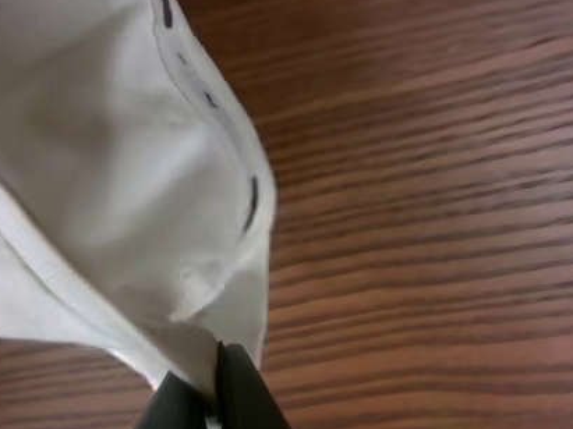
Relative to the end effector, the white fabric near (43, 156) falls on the left.
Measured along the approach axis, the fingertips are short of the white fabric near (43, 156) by 0.070 meters.
